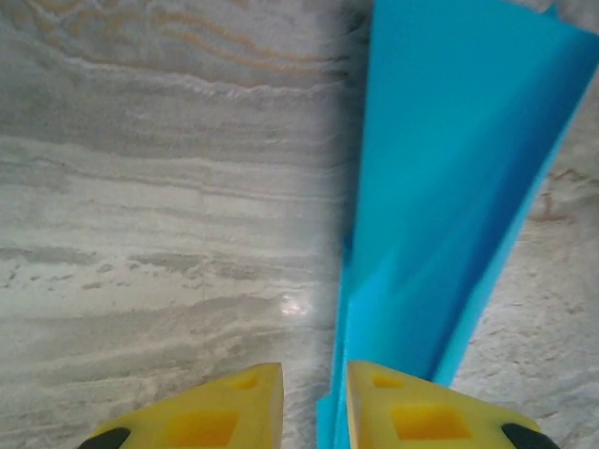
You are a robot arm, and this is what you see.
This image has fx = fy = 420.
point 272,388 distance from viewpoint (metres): 0.077
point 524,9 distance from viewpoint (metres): 0.110
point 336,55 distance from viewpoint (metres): 0.097
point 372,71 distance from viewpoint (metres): 0.098
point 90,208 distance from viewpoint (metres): 0.080
